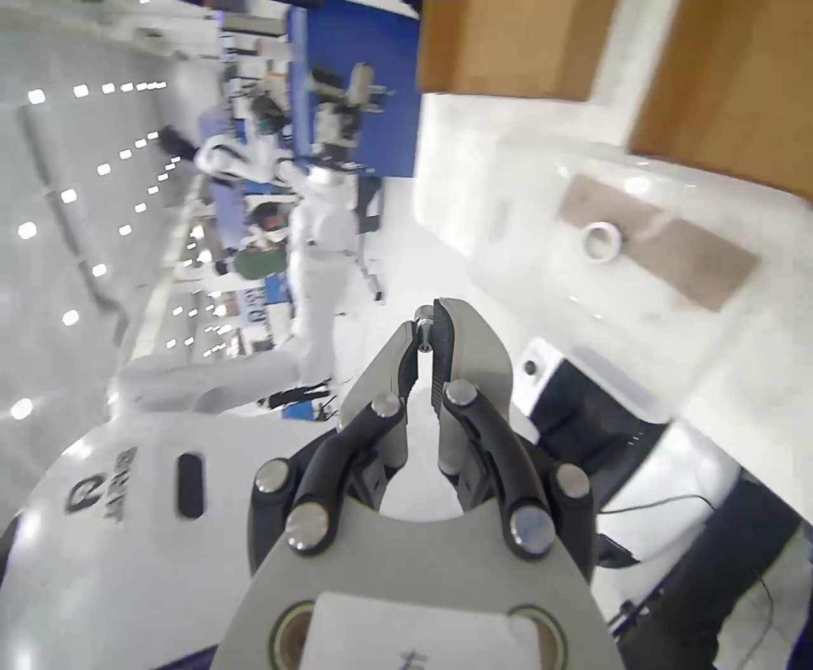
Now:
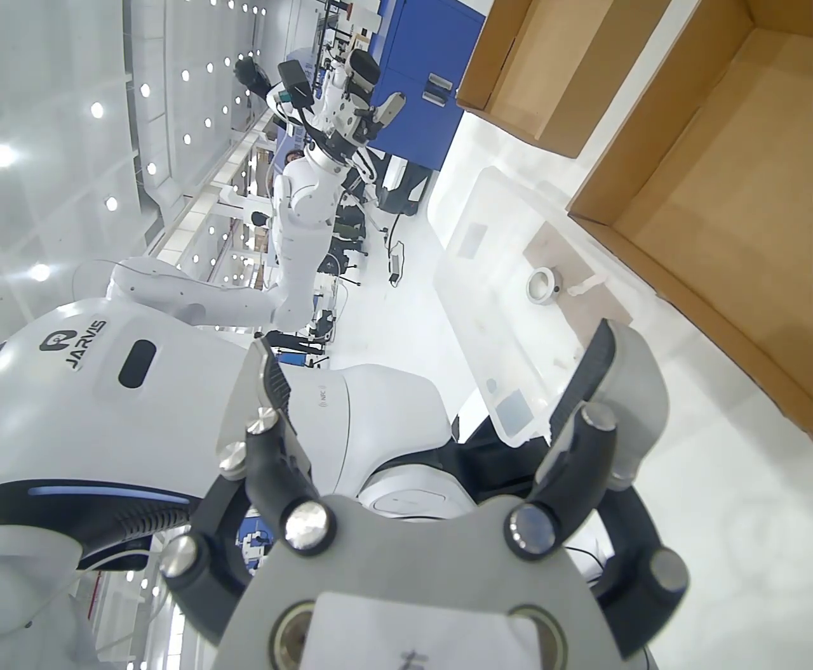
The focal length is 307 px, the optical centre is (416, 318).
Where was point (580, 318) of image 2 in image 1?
[664, 262]
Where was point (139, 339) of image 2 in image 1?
[180, 455]
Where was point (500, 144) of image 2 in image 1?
[484, 119]
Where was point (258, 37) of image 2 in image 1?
[164, 110]
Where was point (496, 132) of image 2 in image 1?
[474, 108]
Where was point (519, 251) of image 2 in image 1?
[551, 217]
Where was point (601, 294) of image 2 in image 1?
[680, 229]
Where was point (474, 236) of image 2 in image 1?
[501, 216]
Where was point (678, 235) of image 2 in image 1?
[754, 140]
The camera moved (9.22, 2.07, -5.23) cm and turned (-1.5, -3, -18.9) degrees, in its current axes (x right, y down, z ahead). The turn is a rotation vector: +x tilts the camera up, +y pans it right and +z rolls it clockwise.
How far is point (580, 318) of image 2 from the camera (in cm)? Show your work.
In image 1: (664, 262)
Lens distortion: small
Corrected for the turn = (664, 262) rotated by (1.5, 3, 18.9) degrees = (698, 341)
Parallax in x = 698 - 580 = 118 px
Pixels from centre = 698 - 416 = 282 px
Depth = (focal length × move right - pixels from centre × move ahead) / parallax = (307 × 9.22 - 282 × (-5.23)) / 118 = (2830.54 - (-1474.86)) / 118 = 4305.4 / 118 = 36.5 cm
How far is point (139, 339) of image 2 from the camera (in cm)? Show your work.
In image 1: (180, 455)
Lens distortion: too large to triangulate
Depth ≈ 34.6 cm
